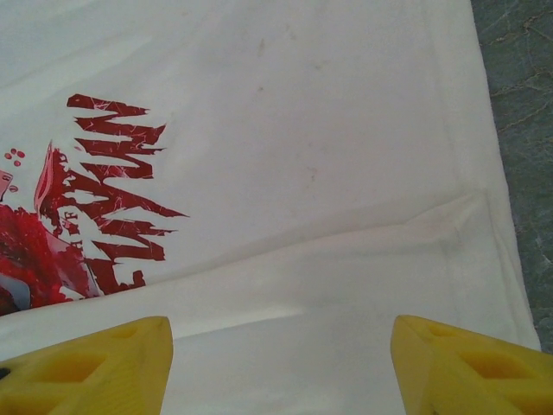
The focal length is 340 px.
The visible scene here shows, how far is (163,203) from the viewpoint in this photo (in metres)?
0.199

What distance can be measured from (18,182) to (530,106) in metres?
0.298

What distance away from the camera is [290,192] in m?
0.184

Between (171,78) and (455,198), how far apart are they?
0.172m

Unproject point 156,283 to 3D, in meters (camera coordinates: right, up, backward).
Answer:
(-0.073, -0.046, -0.199)

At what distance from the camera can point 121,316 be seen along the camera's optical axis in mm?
203

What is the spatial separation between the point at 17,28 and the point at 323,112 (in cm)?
21.6

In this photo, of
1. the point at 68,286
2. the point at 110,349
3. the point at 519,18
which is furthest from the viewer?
the point at 68,286

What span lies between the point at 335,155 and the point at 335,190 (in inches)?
0.74

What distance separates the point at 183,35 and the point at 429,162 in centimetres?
15.8

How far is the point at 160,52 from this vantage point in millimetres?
203

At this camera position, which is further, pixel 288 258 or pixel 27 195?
pixel 27 195

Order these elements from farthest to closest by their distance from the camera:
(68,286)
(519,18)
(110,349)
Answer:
(68,286)
(519,18)
(110,349)

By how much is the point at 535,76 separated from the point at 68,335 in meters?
0.295

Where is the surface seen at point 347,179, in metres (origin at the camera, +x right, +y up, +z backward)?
(0.036, 0.013, -0.177)

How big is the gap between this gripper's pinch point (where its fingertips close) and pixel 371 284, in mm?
94

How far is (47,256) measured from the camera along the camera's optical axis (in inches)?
8.42

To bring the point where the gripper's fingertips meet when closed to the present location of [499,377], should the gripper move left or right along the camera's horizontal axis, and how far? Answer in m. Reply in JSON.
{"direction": "right", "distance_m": 0.046}

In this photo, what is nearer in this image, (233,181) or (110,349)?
(110,349)

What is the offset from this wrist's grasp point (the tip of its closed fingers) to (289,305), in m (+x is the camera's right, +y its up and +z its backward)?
(0.005, -0.019, -0.089)

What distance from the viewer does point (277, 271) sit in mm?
184

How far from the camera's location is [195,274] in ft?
0.637

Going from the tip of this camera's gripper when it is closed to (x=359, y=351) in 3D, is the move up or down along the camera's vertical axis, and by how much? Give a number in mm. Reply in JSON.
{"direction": "down", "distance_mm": 41}

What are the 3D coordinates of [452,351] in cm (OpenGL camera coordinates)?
(3.6, -3.0, -6.9)

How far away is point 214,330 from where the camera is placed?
0.192 m

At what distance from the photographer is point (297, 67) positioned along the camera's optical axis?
0.185 metres

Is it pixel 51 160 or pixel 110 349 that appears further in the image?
pixel 51 160
